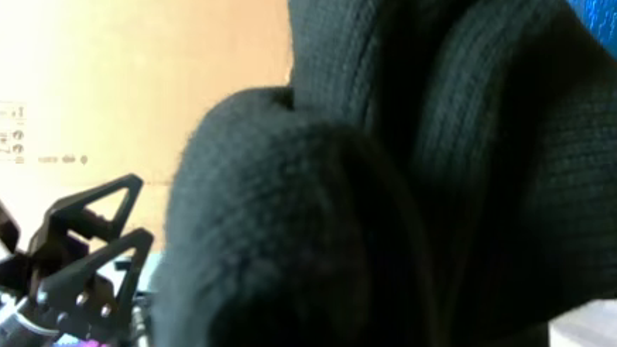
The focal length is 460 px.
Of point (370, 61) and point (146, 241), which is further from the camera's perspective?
point (146, 241)

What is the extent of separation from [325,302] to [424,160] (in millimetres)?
28

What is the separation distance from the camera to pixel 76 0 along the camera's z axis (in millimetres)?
830

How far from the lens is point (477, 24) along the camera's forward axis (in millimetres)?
71

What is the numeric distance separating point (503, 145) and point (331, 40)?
3.3 centimetres

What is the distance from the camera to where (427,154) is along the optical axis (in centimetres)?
7.4

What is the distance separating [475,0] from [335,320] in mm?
54

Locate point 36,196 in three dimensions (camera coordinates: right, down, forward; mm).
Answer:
(-502, 42, 868)

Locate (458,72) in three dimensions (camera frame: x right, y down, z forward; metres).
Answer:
(0.024, -0.016, 0.071)

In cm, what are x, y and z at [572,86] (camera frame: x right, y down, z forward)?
(4.3, -1.4, 7.2)

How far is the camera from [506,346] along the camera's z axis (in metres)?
0.069

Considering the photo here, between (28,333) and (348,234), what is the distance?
39.4 cm

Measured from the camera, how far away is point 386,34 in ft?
0.235

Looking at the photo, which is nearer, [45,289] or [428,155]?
[428,155]

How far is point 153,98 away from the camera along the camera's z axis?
92.4 cm

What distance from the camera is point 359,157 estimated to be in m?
0.065

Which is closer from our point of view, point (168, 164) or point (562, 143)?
point (562, 143)

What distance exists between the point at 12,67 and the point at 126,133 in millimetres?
221

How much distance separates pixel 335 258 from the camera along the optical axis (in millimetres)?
61

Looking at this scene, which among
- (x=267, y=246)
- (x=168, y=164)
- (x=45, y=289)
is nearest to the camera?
(x=267, y=246)

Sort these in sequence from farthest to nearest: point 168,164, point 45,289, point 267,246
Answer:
point 168,164 > point 45,289 > point 267,246

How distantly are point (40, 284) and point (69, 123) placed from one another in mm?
620

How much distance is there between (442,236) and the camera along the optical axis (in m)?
0.074
